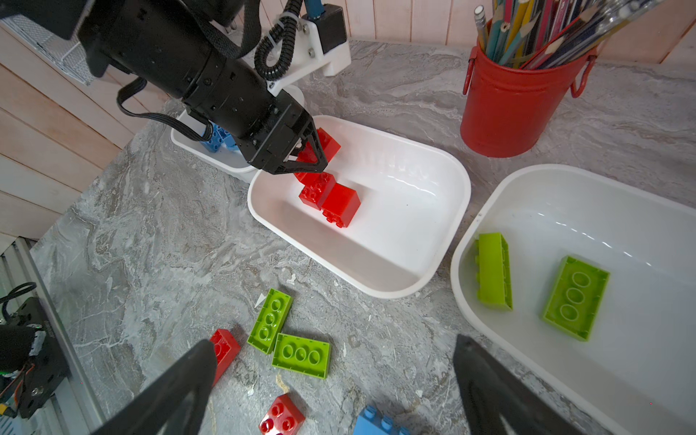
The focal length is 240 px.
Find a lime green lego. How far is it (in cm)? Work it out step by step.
Pixel: (574, 302)
Endpoints: (563, 331), (589, 264)
Apparent span = sqrt((589 - 563)^2 + (331 - 264)^2) = 72 px
Real span: about 6.5 cm
Distance from the camera = focal length * real span / apparent span = 240 * 6.5 / 72 = 21.7 cm
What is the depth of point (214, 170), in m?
0.465
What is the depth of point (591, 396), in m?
0.200
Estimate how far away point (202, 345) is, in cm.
8.8
